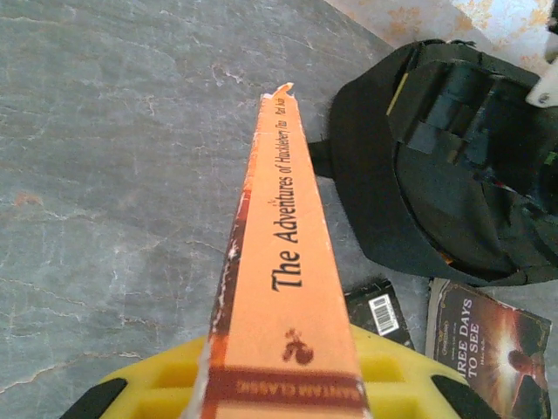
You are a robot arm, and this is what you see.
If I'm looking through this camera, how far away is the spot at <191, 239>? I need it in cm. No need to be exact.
approx. 32 cm

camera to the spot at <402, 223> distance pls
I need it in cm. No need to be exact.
approx. 34 cm

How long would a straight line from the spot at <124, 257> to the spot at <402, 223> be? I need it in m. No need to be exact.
approx. 0.26 m

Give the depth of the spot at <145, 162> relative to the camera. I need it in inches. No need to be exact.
approx. 13 in

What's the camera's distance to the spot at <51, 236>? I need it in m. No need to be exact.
approx. 0.27 m

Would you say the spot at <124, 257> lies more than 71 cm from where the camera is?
nope

